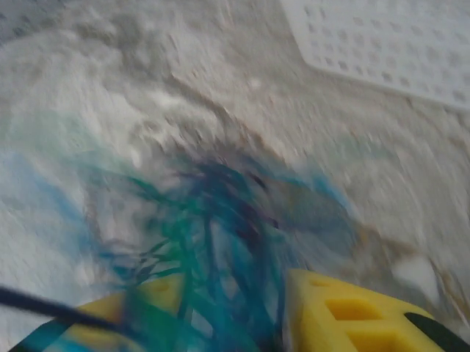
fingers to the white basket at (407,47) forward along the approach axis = 103 mm
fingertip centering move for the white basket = right by 94 mm, up by 70 mm
